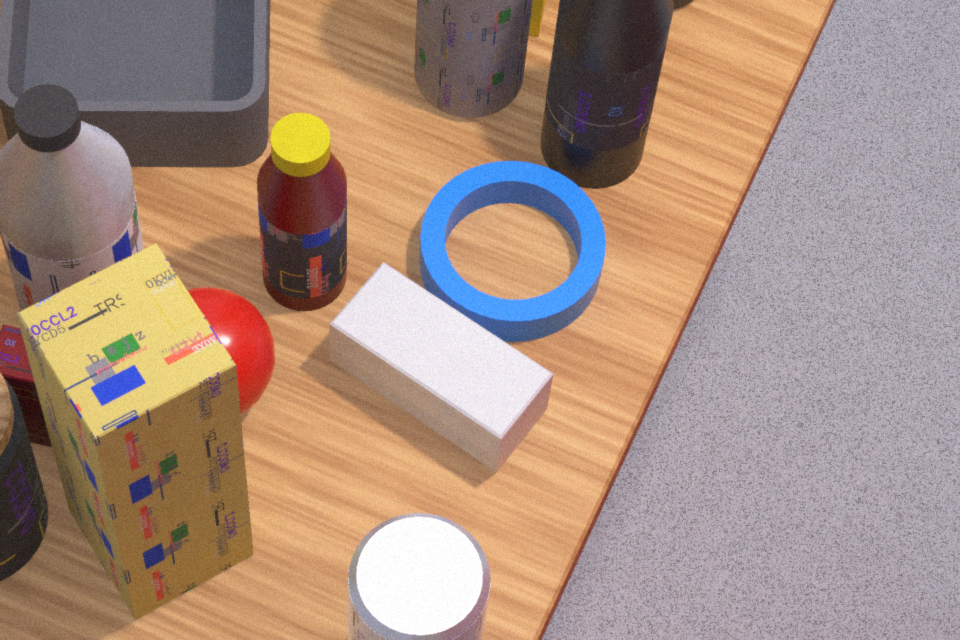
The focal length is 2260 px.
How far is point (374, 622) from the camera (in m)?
1.035
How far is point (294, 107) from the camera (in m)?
1.310
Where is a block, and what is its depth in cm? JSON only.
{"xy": [440, 366], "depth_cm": 118.5}
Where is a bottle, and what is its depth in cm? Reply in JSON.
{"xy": [63, 197], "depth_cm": 108.7}
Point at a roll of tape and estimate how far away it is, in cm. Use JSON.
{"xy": [527, 192], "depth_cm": 127.4}
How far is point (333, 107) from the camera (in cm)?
131.1
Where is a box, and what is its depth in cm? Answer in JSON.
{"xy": [143, 427], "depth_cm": 98.4}
